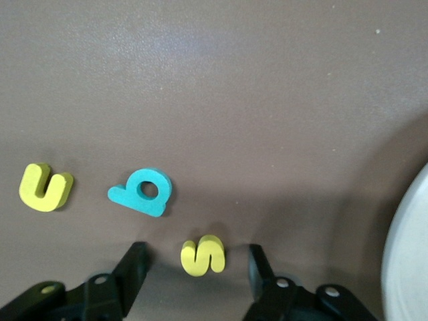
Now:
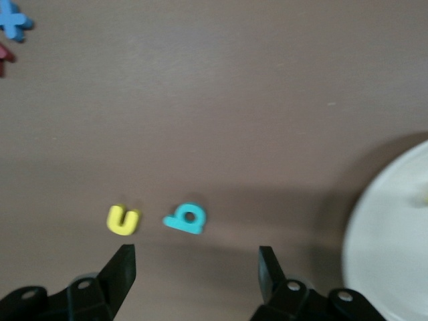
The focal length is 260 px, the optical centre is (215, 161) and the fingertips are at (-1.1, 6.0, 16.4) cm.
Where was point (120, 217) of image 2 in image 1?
[42, 183]
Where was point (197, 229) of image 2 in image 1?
[159, 209]
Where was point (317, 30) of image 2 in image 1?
out of view
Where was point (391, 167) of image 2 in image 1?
out of view
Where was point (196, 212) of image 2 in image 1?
[160, 184]
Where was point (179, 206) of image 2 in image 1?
[134, 173]
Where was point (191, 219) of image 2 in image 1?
[150, 194]
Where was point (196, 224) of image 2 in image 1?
[158, 202]
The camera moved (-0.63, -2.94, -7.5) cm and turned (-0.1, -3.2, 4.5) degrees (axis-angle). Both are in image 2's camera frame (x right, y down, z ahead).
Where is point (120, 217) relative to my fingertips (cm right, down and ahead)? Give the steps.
Match in image 1: (42, 183)
Lens distortion: small
Corrected for the turn = (42, 183) rotated by (0.1, 3.2, -4.5) degrees = (64, 194)
Disparity in x = 64 - 120 = -56 px
Pixels from centre = 64 - 215 = -151 px
Depth = (focal length × move right - pixels from centre × move ahead) / disparity = (260 × (-0.63) - (-151) × (-7.5)) / (-56) = (-163.8 - 1132.5) / (-56) = -1296.3 / (-56) = 23.1 cm
Right of the camera = (x - centre x) × depth / focal length = (120 - 215) × 23.1 / 260 = -8.4 cm
Down from the camera = (y - centre y) × depth / focal length = (217 - 161) × 23.1 / 260 = 5.0 cm
From the fingertips = (right, down, depth) - fingertips = (-8.4, 5.0, 23.1) - (-1.1, 6.0, 16.4) = (-7.3, -1.0, 6.7) cm
Between the fingers? no
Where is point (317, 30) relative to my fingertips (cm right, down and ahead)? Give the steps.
Match in image 1: out of view, so can't triangulate
Depth by eye ≈ 20.3 cm
Right of the camera ≈ 8.0 cm
Down from the camera ≈ -10.4 cm
From the fingertips = (right, down, depth) - fingertips = (8.0, -10.4, 20.3) - (-1.1, 6.0, 16.4) = (9.1, -16.4, 3.9) cm
Between the fingers? no
